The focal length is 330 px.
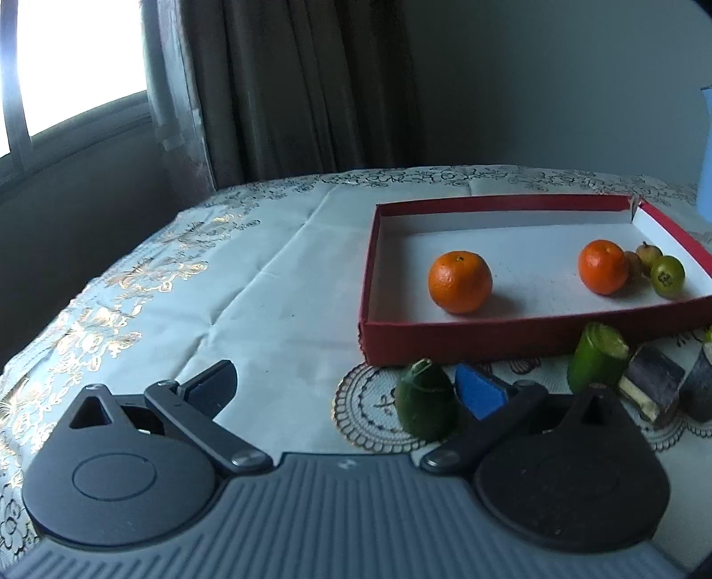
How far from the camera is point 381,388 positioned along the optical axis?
179 mm

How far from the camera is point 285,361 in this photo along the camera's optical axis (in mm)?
207

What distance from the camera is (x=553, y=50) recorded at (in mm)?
692

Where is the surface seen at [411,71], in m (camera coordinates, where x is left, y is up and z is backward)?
(-0.241, 0.787, -1.043)

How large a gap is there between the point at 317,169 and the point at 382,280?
2.160ft

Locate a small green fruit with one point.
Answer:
(666,276)

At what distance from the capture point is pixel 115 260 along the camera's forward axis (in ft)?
2.198

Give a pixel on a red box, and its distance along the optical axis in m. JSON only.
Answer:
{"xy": [499, 206], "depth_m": 0.307}

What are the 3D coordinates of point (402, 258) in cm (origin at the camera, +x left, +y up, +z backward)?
(-4.9, 2.2, -29.2)

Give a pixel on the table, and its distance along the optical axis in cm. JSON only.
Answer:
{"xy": [249, 285], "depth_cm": 29.1}

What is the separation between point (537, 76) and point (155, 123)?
3.641ft

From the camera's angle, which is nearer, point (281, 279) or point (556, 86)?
point (281, 279)

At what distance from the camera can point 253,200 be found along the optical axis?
20.33 inches

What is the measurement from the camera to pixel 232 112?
63.3 centimetres

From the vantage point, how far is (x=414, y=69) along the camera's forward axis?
103.8 cm

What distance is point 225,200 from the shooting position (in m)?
0.544

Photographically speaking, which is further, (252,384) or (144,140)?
(144,140)

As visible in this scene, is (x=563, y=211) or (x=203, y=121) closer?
(x=563, y=211)

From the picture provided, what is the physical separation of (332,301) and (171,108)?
0.658m

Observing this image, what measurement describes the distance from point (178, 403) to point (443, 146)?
4.169 feet
